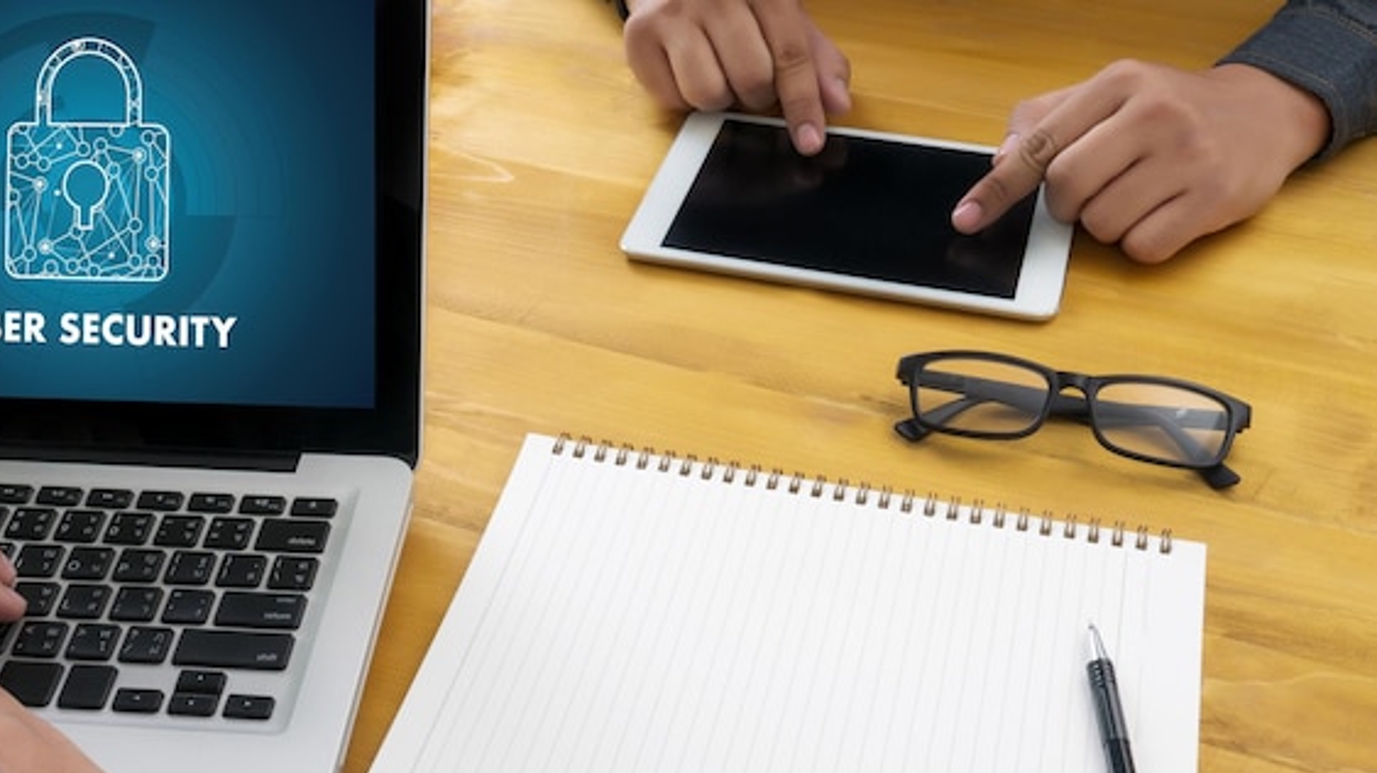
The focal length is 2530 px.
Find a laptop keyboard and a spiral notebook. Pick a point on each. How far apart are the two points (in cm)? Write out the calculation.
Laptop keyboard: at (147, 600), depth ≈ 86.7 cm
Spiral notebook: at (813, 700), depth ≈ 85.2 cm
Gap across the image ≈ 22.9 cm
Depth gap = 86.7 - 85.2 = 1.5 cm
Total distance = √(gap across the image² + depth gap²) = √(22.9² + 1.5²) = 22.9 cm
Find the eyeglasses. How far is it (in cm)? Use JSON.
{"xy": [1101, 404], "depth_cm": 99.9}
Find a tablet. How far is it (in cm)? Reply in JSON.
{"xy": [847, 216], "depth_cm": 111.2}
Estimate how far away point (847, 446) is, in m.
0.991
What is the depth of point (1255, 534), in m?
0.951
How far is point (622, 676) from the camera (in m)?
0.860
